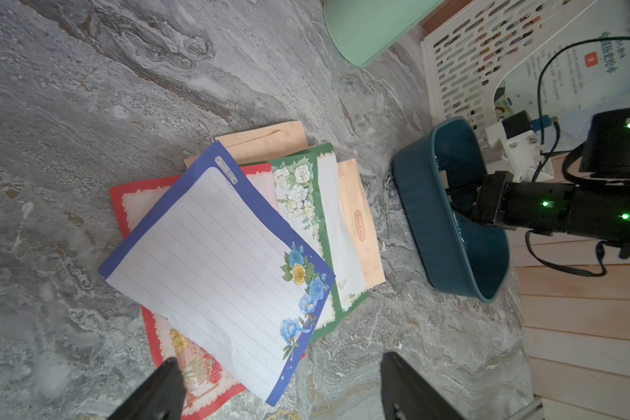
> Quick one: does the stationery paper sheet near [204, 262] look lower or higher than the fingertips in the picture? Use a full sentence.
In the picture, the stationery paper sheet near [204, 262] appears higher than the fingertips.
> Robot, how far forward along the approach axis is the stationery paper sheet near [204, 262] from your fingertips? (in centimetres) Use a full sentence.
The along-axis distance from the fingertips to the stationery paper sheet near [204, 262] works out to 9.7 cm.
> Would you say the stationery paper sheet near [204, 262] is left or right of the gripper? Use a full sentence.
The stationery paper sheet near [204, 262] lies to the gripper's left.
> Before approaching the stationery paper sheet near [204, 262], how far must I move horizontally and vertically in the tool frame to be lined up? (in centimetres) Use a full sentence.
The alignment correction needed for the stationery paper sheet near [204, 262] in the gripper's own frame is 6.1 cm to the left and 2.4 cm down.
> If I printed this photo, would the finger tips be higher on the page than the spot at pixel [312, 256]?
No.
